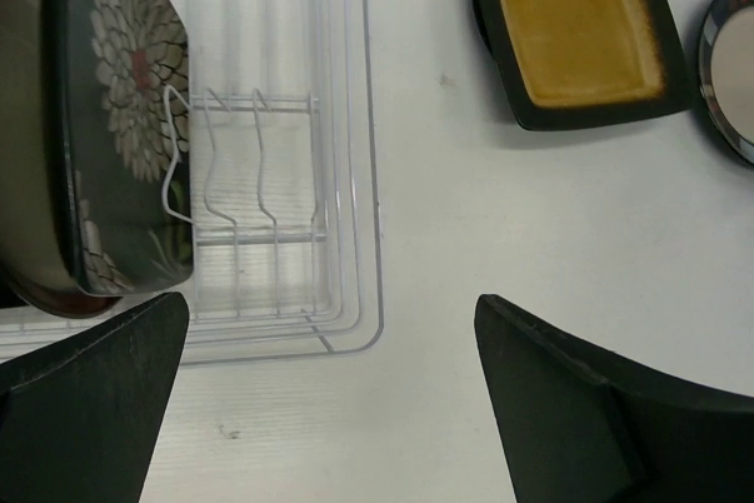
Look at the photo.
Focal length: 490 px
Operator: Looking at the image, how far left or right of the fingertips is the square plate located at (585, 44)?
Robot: That's 22.6 cm to the right.
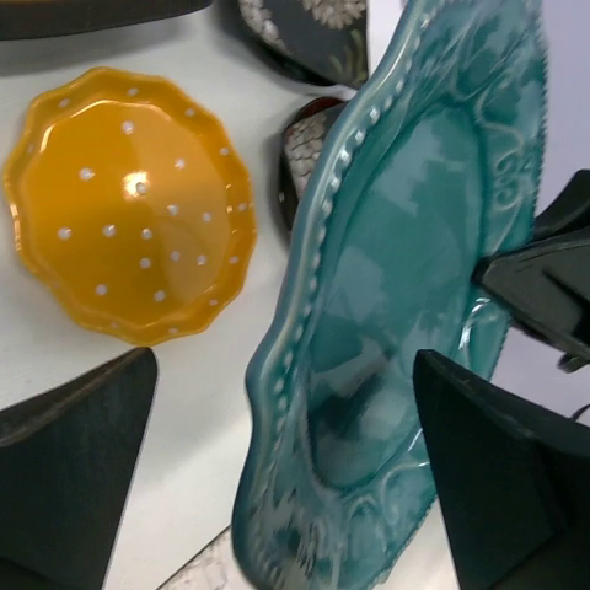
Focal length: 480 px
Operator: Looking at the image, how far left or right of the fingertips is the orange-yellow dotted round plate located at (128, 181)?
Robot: That's 12.1 cm to the left.
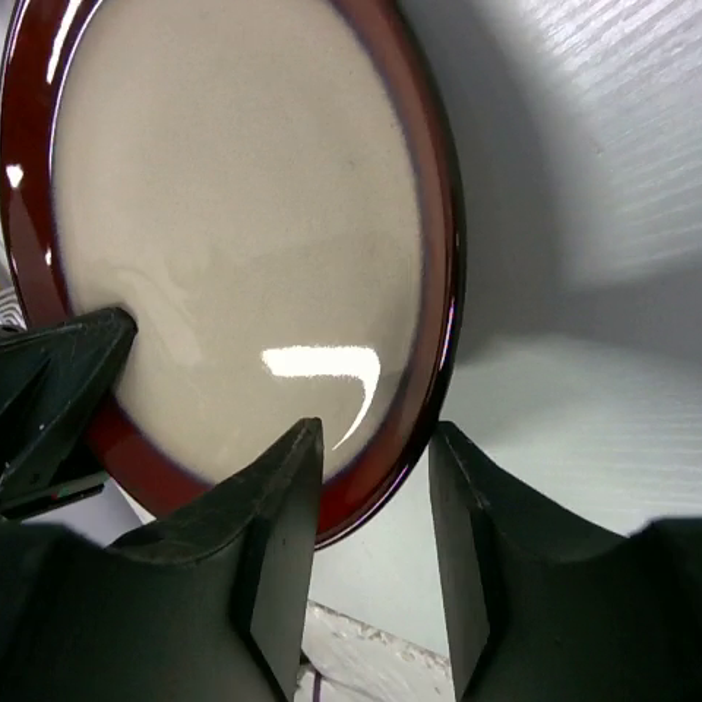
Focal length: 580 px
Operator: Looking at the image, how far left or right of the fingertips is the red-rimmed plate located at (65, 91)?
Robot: That's 12.0 cm to the left.
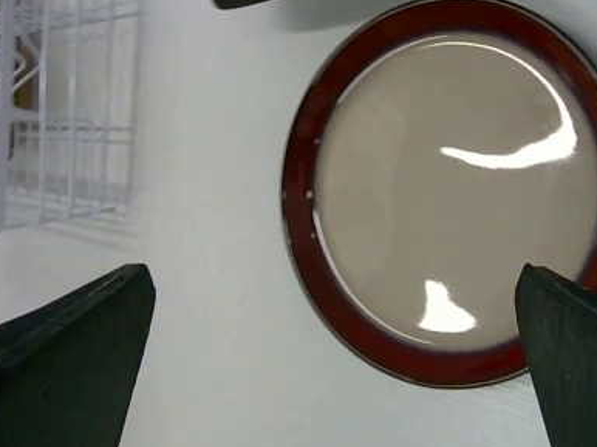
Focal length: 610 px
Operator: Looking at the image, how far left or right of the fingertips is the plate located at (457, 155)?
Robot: That's 6.8 cm to the right.
